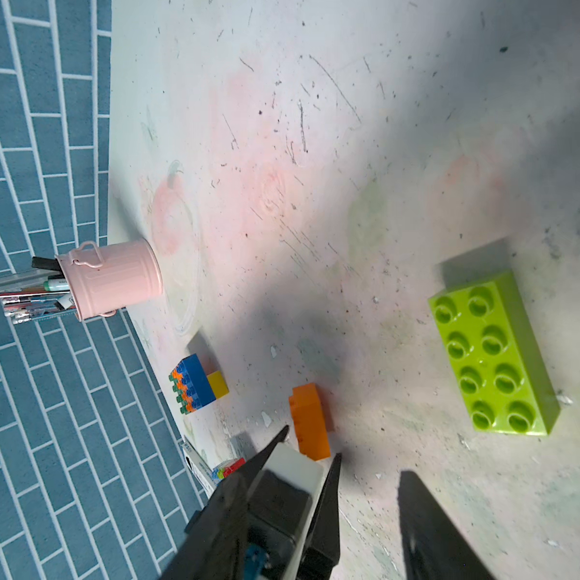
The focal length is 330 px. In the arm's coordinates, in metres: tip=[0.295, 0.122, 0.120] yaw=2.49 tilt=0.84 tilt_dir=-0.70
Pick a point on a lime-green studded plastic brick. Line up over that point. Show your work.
Lime-green studded plastic brick: at (481, 319)
Going straight down, the gripper lands at: (464, 360)
Error right in the image ≈ 0.004 m
Error up in the image ≈ 0.022 m
Image right, in the arm's axes = (cos(yaw), sin(yaw)) = (cos(2.49), sin(2.49)) = (-0.795, 0.606)
Image up, in the arm's axes = (-sin(yaw), cos(yaw)) = (-0.606, -0.795)
Move = error right × image right + error up × image up = 0.004 × (-0.795, 0.606) + 0.022 × (-0.606, -0.795) = (-0.017, -0.015) m
Goal = tip + move = (0.295, 0.122) + (-0.017, -0.015) = (0.278, 0.107) m
Distance to move = √((-0.017)² + (-0.015)²) = 0.023 m
Lined up to begin with (within 0.02 m)? 0.023 ≥ 0.02, so no
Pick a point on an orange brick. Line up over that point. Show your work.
Orange brick: at (304, 399)
Going straight down, the gripper lands at: (464, 360)
Error right in the image ≈ -0.121 m
Error up in the image ≈ -0.101 m
Image right, in the arm's axes = (cos(yaw), sin(yaw)) = (cos(2.49), sin(2.49)) = (-0.795, 0.606)
Image up, in the arm's axes = (-sin(yaw), cos(yaw)) = (-0.606, -0.795)
Move = error right × image right + error up × image up = -0.121 × (-0.795, 0.606) + (-0.101) × (-0.606, -0.795) = (0.157, 0.007) m
Goal = tip + move = (0.295, 0.122) + (0.157, 0.007) = (0.452, 0.129) m
Distance to move = √(0.157² + 0.007²) = 0.157 m
Lined up to begin with (within 0.02 m)? 0.157 ≥ 0.02, so no
